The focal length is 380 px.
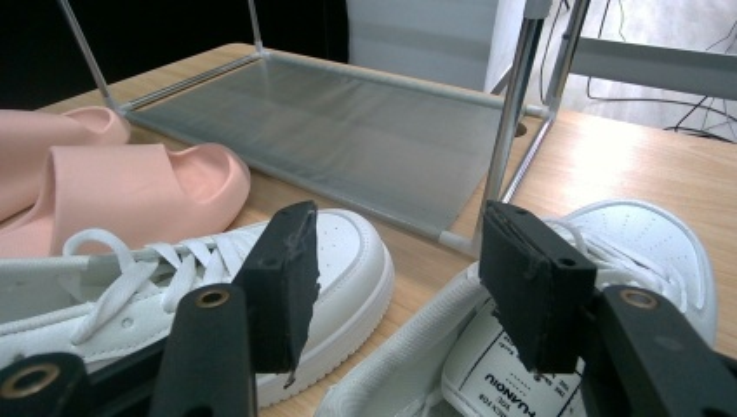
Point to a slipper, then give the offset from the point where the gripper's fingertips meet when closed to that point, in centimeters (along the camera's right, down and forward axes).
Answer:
(148, 190), offset (-16.3, -1.9, 15.2)

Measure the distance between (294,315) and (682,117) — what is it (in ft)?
7.595

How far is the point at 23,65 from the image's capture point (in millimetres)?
901

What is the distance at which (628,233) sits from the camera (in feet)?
0.694

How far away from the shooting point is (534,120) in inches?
17.41

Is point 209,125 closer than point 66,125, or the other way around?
point 66,125

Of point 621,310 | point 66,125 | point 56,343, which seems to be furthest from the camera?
point 66,125

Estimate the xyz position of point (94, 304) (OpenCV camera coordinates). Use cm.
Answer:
(-10.2, 3.6, 14.0)

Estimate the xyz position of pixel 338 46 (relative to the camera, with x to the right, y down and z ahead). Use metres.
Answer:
(-0.145, -0.791, 1.844)

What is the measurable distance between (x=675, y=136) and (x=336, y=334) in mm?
435

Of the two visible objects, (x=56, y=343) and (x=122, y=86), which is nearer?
(x=56, y=343)

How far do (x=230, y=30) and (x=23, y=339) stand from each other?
1.417 m

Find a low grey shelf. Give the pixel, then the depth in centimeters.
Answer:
[331,131], 42.9 centimeters

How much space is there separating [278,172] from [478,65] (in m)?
1.565

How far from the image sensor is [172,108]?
1.603 feet

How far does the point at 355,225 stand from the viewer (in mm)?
228

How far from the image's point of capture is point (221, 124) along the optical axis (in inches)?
17.77

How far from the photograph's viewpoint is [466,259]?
0.919 feet

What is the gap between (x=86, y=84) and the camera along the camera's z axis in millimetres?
1027
